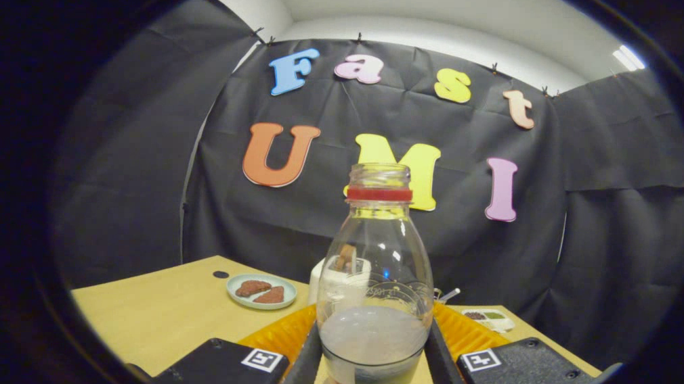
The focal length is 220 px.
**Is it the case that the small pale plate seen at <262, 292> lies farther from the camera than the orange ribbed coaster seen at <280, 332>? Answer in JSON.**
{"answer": true}

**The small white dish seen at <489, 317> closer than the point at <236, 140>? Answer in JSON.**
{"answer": true}

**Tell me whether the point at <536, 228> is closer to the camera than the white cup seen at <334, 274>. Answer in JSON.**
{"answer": false}

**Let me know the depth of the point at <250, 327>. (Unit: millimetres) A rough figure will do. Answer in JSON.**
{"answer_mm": 332}

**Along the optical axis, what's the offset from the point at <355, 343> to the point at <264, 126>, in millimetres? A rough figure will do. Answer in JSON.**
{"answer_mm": 811}

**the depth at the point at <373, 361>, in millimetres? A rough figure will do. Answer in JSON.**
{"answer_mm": 74}

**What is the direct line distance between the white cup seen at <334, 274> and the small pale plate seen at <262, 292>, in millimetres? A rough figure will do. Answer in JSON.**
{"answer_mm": 545}

